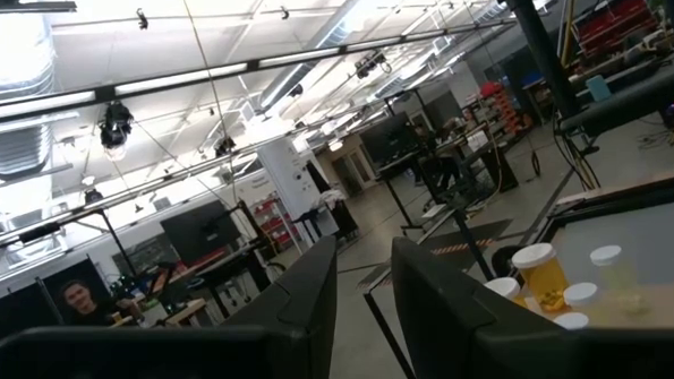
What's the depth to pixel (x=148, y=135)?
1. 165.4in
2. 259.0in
1. 165.4in
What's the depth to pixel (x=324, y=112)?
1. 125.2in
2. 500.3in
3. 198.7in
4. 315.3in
3. 198.7in
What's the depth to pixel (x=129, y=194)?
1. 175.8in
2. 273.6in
1. 175.8in
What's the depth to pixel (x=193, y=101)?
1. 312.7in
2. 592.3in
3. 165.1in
3. 165.1in
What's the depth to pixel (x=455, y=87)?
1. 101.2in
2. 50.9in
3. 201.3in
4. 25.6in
3. 201.3in
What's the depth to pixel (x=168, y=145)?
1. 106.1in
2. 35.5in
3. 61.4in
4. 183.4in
4. 183.4in
